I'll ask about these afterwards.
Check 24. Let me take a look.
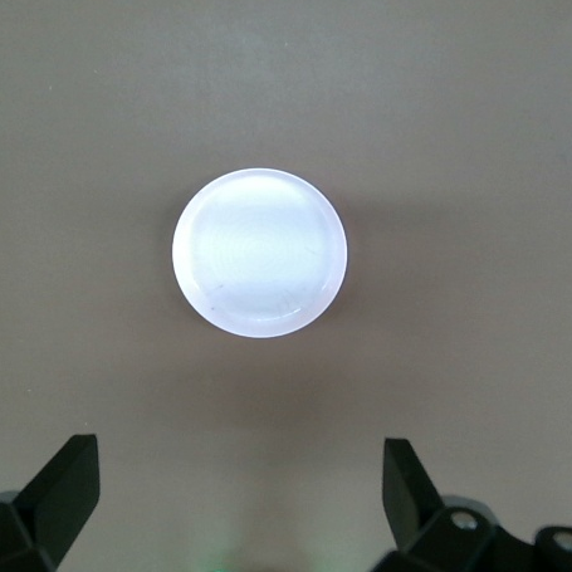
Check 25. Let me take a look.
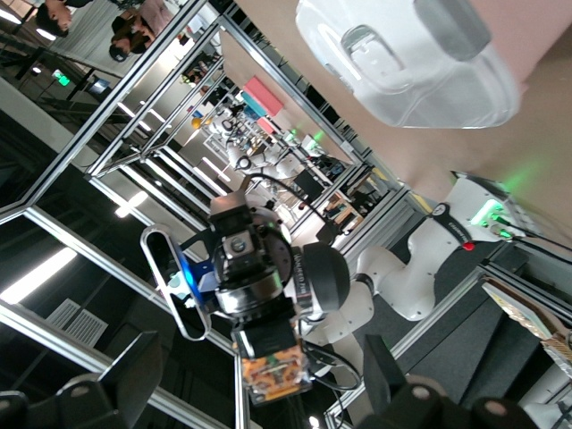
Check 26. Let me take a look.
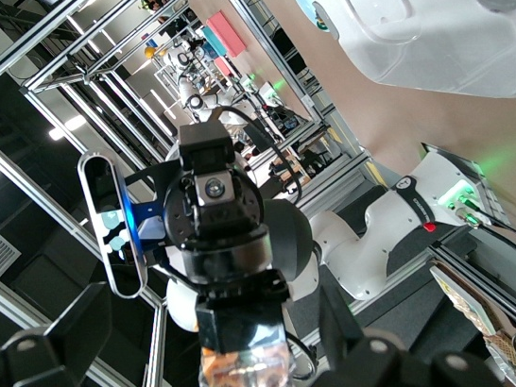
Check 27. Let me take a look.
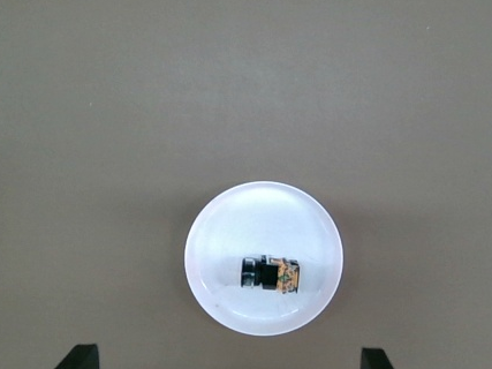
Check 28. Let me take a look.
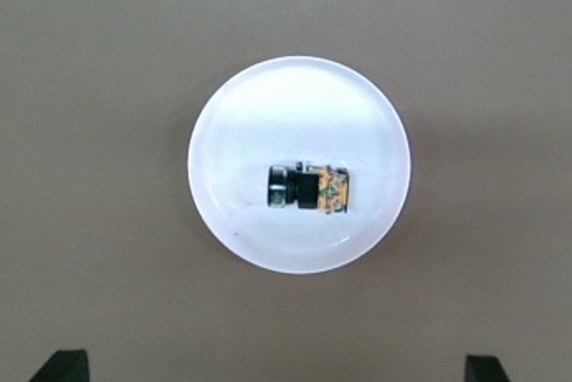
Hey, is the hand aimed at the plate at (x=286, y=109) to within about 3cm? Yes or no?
No

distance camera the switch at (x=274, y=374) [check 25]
35.8cm

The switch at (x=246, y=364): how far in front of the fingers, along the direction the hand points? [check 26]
9.9cm

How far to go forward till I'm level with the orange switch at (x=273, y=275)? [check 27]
34.0cm

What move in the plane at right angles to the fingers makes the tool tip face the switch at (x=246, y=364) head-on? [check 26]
Right: 1.5cm; down: 10.6cm

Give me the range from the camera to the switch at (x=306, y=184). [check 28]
52.3cm

